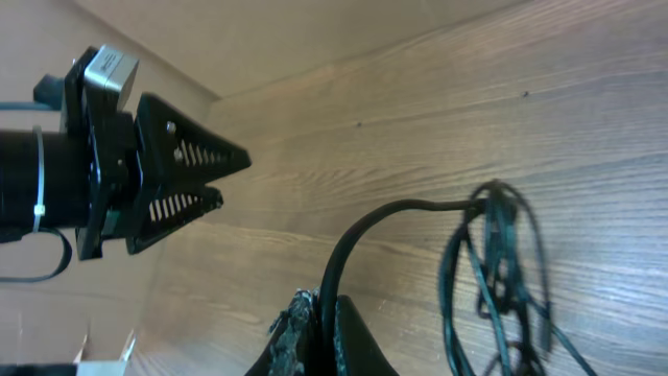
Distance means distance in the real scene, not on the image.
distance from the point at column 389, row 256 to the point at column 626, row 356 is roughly 27.0 centimetres
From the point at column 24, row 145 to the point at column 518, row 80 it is 52.3 centimetres.
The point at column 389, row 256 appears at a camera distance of 49.8 centimetres.
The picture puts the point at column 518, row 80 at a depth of 46.4 centimetres.
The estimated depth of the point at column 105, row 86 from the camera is 22.0 centimetres.
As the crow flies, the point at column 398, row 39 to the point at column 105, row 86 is 53.7 centimetres.
